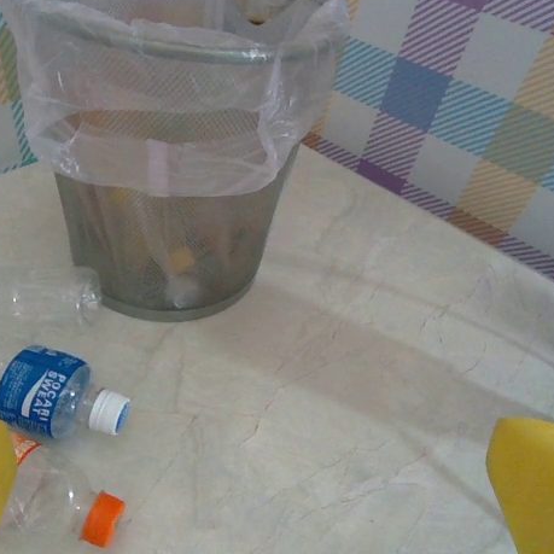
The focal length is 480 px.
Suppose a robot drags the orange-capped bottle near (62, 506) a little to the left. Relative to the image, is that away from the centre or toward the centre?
Away from the centre.
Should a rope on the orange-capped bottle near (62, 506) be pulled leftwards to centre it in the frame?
No.
